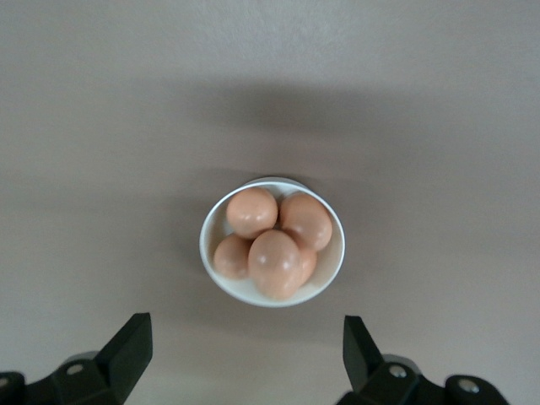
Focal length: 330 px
[request] What's the distance from the claw tips to the light-brown egg at pixel column 305, row 218 (metres)? A rough figure will do.
[reply] 0.11 m.
[request] What is the two-direction offset between the gripper axis and the white bowl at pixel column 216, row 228 (metres)? A rough figure will do.
[reply] Left 0.04 m, up 0.02 m.
[request] How far past the fingertips, in the pointing direction, is the white bowl (metres)? A rough figure will do.
[reply] 0.12 m.
